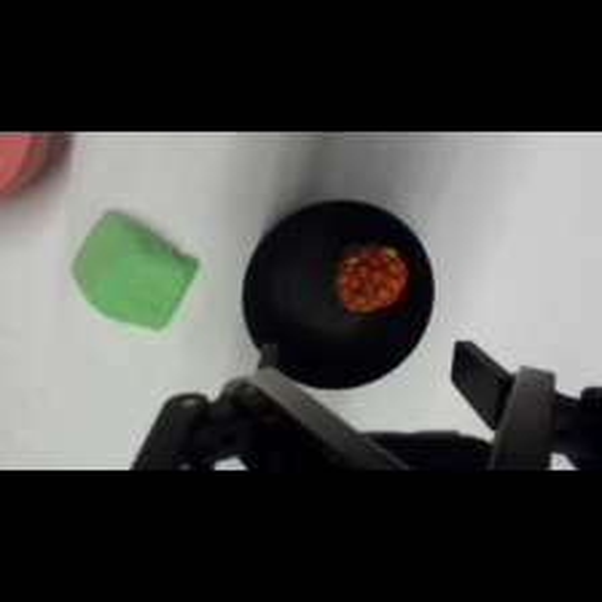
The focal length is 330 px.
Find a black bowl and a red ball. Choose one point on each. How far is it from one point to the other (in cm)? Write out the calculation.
Black bowl: at (288, 337), depth ~ 33.8 cm
Red ball: at (372, 278), depth ~ 30.5 cm
Difference in the image plane ~ 9.9 cm
Depth difference = 33.8 - 30.5 = 3.3 cm
Straight-line distance = sqrt(difference in the image plane**2 + depth difference**2) = sqrt(9.9**2 + 3.3**2) = 10.4 cm
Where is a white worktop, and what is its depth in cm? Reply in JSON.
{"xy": [538, 216], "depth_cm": 35.5}
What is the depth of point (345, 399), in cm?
38.3
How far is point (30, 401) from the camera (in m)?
0.345
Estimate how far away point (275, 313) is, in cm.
33.4
